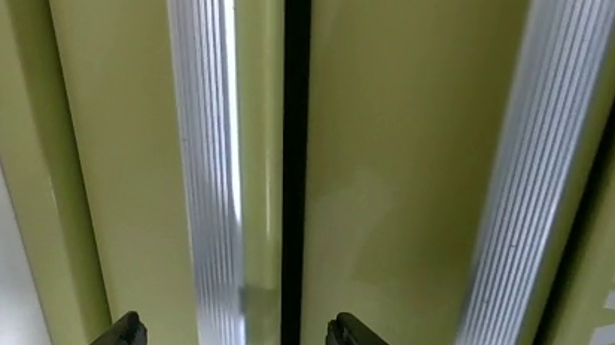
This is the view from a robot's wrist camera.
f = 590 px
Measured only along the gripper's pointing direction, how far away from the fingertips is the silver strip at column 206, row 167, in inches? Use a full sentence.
To be level with the silver strip at column 206, row 167, the gripper must still advance 0.4 inches.

